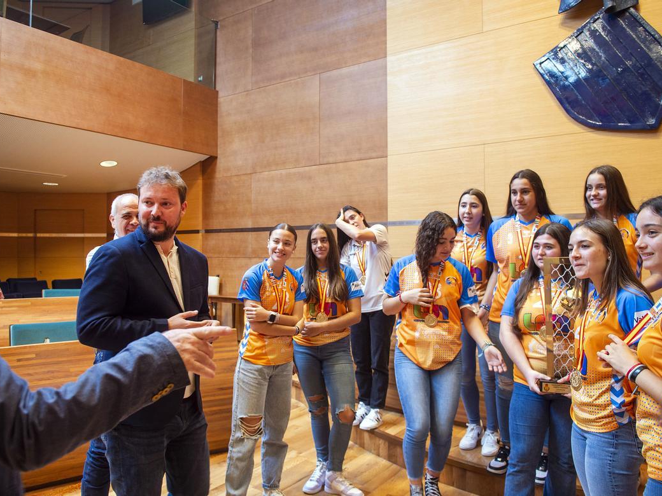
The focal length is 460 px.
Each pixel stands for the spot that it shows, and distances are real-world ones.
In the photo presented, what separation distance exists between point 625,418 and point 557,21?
3.47 metres

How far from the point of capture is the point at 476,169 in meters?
4.20

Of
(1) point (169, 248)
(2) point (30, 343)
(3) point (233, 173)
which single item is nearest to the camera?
(1) point (169, 248)

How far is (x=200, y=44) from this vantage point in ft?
20.7

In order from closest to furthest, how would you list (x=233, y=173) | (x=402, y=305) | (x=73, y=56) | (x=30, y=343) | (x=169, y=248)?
(x=169, y=248), (x=402, y=305), (x=30, y=343), (x=73, y=56), (x=233, y=173)

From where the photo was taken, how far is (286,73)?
5669 millimetres

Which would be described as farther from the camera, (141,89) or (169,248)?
(141,89)

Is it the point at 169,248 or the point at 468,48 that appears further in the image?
the point at 468,48

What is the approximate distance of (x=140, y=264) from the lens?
164 centimetres

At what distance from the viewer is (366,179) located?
16.3 feet

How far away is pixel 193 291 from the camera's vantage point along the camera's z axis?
1.86 m

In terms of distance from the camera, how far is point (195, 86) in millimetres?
6194

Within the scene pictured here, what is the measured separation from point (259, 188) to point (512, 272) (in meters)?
3.96

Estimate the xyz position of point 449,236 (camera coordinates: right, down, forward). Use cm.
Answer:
(63, -6, 245)

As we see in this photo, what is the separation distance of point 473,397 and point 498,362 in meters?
0.94

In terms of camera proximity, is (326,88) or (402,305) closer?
(402,305)

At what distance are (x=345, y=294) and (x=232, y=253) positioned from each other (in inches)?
146

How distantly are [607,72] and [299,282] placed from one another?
2952mm

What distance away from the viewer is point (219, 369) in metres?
3.56

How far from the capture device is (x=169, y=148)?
6.03 m

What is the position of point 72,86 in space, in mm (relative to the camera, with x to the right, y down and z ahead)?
(-2889, -1801, 5137)

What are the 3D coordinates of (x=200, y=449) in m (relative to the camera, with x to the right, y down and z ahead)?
(-0.50, 0.78, 1.77)

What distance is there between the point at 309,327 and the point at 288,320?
0.68 feet
